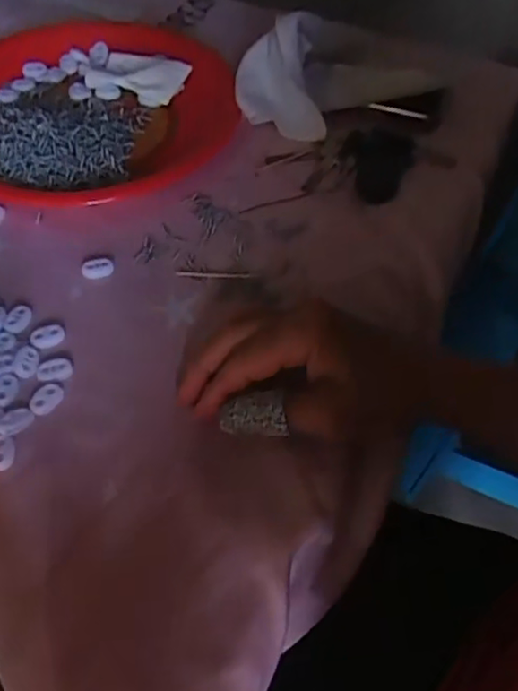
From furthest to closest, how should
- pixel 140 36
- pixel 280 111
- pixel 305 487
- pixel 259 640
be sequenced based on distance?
pixel 140 36
pixel 280 111
pixel 305 487
pixel 259 640

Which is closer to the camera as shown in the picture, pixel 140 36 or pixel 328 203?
pixel 328 203

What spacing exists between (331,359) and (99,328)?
0.529ft

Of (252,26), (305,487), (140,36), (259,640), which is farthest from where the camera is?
(252,26)

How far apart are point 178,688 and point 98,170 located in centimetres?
38.9

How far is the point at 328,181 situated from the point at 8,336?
275 mm

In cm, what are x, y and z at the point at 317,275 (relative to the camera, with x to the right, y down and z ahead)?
(4.1, -4.8, 45.3)

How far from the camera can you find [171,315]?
42.4 cm

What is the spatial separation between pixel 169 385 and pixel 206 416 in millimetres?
36

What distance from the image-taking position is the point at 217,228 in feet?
1.57

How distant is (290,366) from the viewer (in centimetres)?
34.7

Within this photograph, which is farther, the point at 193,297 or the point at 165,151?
the point at 165,151

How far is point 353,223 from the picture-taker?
1.608ft

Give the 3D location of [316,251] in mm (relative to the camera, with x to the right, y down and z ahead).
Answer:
(41, -67, 465)

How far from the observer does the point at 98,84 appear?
57.1 cm

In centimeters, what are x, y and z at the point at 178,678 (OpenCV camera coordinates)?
(-3.8, 15.6, 28.1)

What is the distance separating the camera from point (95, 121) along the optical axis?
1.784 feet

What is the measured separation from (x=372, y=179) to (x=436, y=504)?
43.9 cm

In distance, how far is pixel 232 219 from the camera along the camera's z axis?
486 millimetres

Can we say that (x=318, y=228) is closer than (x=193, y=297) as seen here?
No

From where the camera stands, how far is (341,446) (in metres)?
0.36

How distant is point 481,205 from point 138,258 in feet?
0.91

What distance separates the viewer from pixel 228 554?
31.1 centimetres
